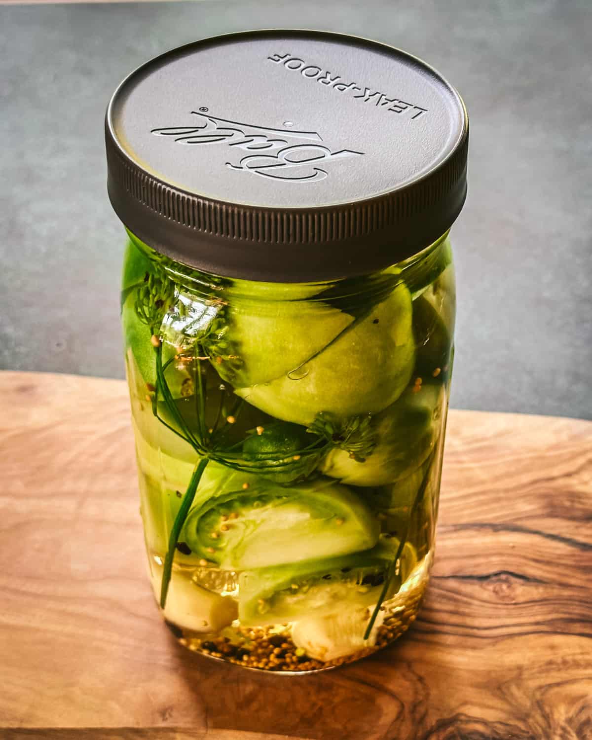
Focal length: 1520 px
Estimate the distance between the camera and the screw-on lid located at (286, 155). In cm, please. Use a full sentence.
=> The camera depth at the screw-on lid located at (286, 155) is 38.9 centimeters.
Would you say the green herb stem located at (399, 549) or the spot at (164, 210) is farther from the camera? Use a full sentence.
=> Between the spot at (164, 210) and the green herb stem located at (399, 549), the one that lies farther from the camera is the green herb stem located at (399, 549).
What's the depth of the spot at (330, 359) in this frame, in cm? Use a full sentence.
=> The distance between the lens and the spot at (330, 359) is 39.7 centimeters.
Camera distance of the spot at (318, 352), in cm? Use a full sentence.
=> The distance from the camera to the spot at (318, 352) is 39.5 centimeters.
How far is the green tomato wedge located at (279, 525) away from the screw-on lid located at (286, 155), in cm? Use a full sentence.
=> The vector from the green tomato wedge located at (279, 525) to the screw-on lid located at (286, 155) has a length of 10.5 centimeters.
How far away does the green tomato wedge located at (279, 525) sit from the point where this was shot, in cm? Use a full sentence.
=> The green tomato wedge located at (279, 525) appears at a camera distance of 42.5 centimeters.
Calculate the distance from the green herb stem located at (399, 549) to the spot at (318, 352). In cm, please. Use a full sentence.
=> The straight-line distance between the green herb stem located at (399, 549) and the spot at (318, 352) is 8.3 centimeters.
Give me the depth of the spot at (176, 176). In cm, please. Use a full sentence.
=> Looking through the camera, the spot at (176, 176) is about 38.1 centimeters away.
